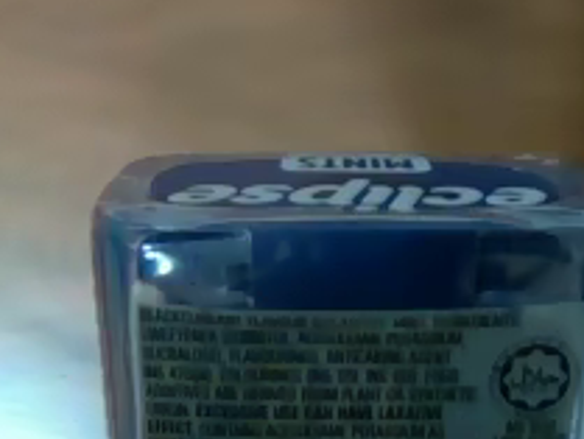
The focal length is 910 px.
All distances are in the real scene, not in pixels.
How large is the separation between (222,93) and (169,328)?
0.530ft

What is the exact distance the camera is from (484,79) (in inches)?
8.99

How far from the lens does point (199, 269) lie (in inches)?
2.71

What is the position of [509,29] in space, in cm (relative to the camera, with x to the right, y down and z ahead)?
(5.5, -4.8, 22.8)

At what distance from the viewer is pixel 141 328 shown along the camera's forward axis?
0.070m

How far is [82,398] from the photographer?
0.231 meters

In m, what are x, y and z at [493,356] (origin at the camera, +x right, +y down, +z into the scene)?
(0.015, 0.010, 0.068)

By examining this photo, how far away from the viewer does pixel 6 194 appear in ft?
0.742

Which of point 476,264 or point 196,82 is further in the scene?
point 196,82

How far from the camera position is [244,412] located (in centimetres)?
7.0

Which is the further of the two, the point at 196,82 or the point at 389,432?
the point at 196,82

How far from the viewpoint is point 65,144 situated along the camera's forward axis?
226 mm

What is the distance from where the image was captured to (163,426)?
0.235 ft

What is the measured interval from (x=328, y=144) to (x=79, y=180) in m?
0.062

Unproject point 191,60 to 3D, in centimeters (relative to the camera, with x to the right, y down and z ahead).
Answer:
(-2.4, -3.9, 22.5)

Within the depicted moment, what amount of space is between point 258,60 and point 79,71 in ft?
0.142

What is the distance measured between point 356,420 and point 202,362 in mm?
13

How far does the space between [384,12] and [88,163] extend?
0.082 metres

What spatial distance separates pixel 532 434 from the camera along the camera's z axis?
0.228ft
